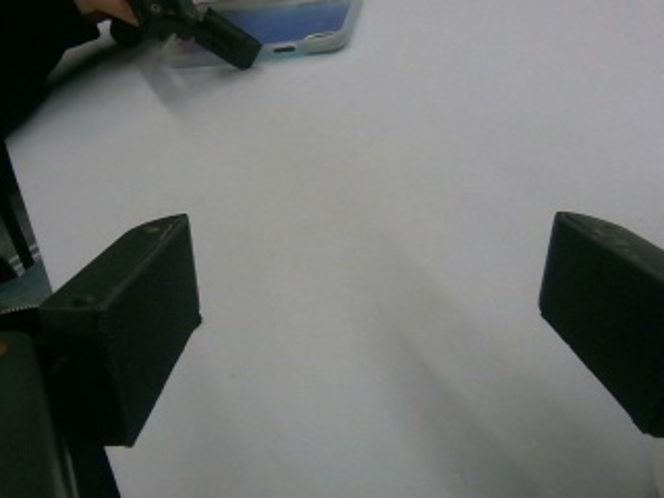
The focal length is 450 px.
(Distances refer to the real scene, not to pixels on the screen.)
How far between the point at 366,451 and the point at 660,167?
0.170m

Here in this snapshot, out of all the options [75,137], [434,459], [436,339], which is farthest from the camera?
[75,137]

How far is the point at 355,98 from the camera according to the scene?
268 millimetres

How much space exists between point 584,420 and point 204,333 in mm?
150

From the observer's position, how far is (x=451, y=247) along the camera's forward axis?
0.193 metres

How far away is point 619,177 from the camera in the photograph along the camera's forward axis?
7.54 inches

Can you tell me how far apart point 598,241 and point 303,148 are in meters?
0.190

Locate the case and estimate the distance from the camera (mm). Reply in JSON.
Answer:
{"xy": [314, 25], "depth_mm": 322}

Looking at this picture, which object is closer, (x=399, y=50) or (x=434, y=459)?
(x=434, y=459)

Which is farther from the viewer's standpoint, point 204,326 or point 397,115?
point 397,115

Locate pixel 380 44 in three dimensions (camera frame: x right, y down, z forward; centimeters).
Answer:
(3.2, -13.4, 29.4)

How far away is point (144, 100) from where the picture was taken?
327 millimetres

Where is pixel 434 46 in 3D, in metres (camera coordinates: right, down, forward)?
(0.064, -0.126, 0.279)

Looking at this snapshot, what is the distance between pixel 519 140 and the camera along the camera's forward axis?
0.715 ft

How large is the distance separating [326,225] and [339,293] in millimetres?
39

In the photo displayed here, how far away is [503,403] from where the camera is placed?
0.152 metres

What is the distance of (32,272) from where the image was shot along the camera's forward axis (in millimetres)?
335

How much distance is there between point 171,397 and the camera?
0.185 metres
